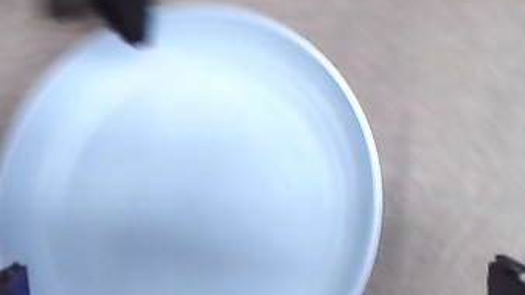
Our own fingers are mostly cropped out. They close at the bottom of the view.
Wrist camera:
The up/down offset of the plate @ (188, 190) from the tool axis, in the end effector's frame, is 3.2 inches down.
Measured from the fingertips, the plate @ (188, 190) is 9.3 inches away.
